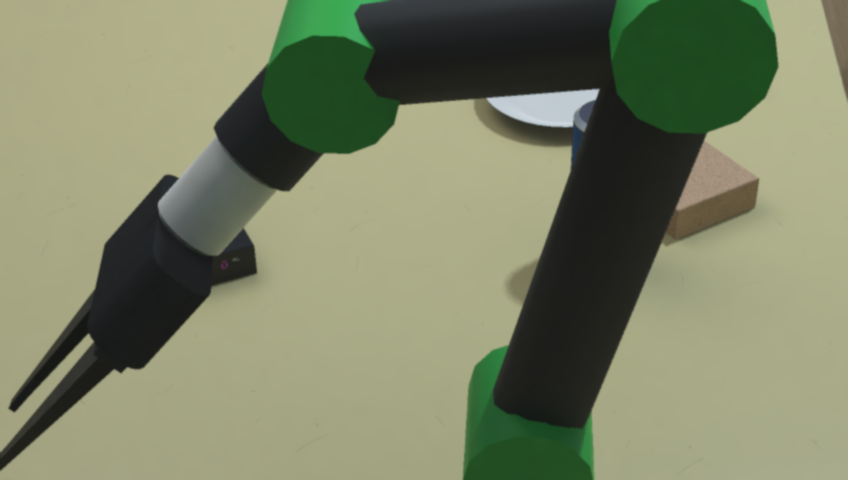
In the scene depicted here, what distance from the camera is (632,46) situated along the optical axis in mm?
599

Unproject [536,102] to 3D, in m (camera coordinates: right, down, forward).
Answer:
(0.106, -0.130, 1.361)

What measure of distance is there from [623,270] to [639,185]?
1.97 inches

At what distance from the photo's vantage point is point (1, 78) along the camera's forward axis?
55.91 inches

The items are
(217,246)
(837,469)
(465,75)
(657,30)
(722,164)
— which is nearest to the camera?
(657,30)

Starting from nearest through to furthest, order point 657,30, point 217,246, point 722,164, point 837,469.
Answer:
point 657,30 → point 217,246 → point 837,469 → point 722,164

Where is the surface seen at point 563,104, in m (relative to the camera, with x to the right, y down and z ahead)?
(0.131, -0.128, 1.357)

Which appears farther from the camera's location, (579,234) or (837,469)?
(837,469)

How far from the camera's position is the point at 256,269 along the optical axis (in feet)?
3.800

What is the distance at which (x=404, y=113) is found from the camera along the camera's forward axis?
1.356m

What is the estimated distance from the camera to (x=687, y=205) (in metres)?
1.176

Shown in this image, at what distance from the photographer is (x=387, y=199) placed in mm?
1243

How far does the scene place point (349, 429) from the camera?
1015 mm

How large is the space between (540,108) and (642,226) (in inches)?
27.32

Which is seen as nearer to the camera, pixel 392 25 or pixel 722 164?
pixel 392 25

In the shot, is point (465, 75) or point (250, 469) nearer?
point (465, 75)

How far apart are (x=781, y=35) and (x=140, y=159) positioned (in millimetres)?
656

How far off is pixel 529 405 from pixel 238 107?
21.4 centimetres

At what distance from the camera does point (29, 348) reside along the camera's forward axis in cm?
109.1

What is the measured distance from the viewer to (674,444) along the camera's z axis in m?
0.999

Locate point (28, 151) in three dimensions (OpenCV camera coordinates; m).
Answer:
(-0.360, -0.081, 1.313)

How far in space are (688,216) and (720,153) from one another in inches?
3.42

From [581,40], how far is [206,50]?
0.882m
